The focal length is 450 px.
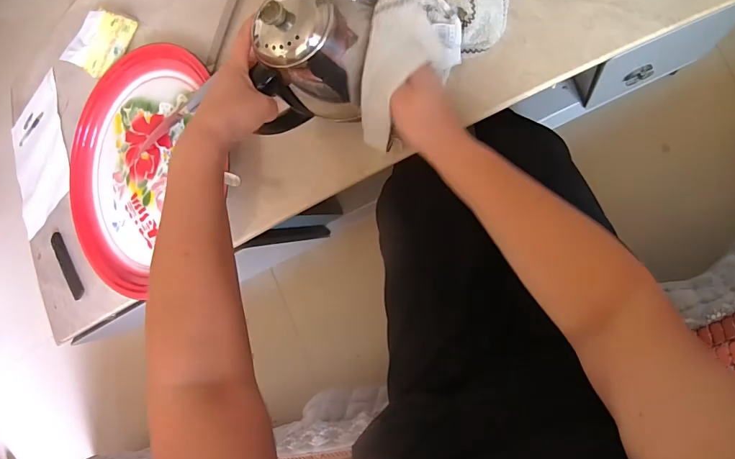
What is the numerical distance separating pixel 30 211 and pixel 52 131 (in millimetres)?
195

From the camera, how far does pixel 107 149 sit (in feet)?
2.19

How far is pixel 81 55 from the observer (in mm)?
600

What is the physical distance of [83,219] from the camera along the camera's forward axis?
0.67 meters

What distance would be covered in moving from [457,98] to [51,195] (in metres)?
0.82

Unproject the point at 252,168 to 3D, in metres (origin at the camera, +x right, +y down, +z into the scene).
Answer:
(-0.158, -0.084, 0.594)

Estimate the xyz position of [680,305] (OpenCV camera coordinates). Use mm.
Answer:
(429, 102, 489)

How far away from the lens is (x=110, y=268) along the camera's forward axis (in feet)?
2.14

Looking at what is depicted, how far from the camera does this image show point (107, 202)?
2.211ft

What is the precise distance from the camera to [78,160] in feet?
2.20

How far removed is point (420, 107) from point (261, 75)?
0.15m

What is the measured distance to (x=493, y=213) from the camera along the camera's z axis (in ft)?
1.22

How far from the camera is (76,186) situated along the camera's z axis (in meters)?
0.67

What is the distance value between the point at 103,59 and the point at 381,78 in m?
0.54

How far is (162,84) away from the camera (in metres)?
0.61

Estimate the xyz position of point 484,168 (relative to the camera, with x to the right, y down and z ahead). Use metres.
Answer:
(0.099, -0.052, 0.366)

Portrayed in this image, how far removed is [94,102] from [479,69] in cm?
62.6
